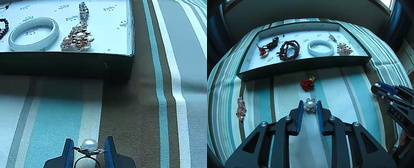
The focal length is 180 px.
Prompt: Let me know the depth of the point at (124, 59).
(1) 94 centimeters
(2) 51 centimeters
(3) 15 centimeters
(4) 27 centimeters
Response: 3

Prompt: i need the depth for the point at (184, 159)
(1) 5 centimeters
(2) 12 centimeters
(3) 8 centimeters
Response: 2

Prompt: Quick one: how much further out is the point at (180, 16) than the point at (84, 57)?
(1) 15 centimeters
(2) 22 centimeters
(3) 11 centimeters
Response: 3

Prompt: How far is the point at (133, 95) from me, looking through this camera?
(1) 16 centimeters
(2) 26 centimeters
Response: 1

Prompt: Is the point at (16, 39) or is the point at (29, 161) the farther one from the camera?
(1) the point at (29, 161)
(2) the point at (16, 39)
Response: 2

